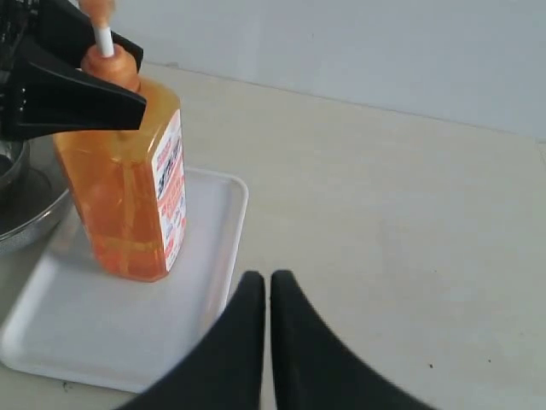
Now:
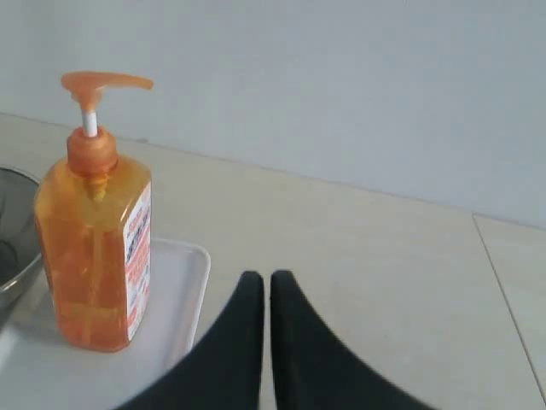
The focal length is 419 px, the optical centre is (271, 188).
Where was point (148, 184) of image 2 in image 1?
[177, 111]
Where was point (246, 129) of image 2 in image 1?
[284, 47]
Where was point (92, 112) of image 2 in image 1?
[106, 27]
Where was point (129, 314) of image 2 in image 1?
[165, 247]
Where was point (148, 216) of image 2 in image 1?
[178, 147]
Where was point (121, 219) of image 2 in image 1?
[148, 151]
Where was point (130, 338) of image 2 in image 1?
[169, 269]
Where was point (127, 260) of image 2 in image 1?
[159, 193]
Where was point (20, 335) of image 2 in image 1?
[60, 263]
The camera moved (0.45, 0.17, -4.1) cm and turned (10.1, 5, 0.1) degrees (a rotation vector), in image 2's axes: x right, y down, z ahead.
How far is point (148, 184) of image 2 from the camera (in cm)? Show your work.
In image 1: (177, 111)
Lens distortion: small
With the camera's turn undone = (177, 111) rotated by (-10.1, -5, -0.1) degrees = (140, 185)
Parallax in x = 140 - 148 = -8 px, too small to triangulate
Depth by eye: about 37.8 cm
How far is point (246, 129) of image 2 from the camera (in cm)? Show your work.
In image 1: (284, 47)
Lens distortion: small
With the camera's turn undone = (284, 47) rotated by (-10.1, -5, -0.1) degrees = (247, 125)
Parallax in y = 125 - 129 = -4 px, too small to triangulate
Depth by eye: about 69.0 cm
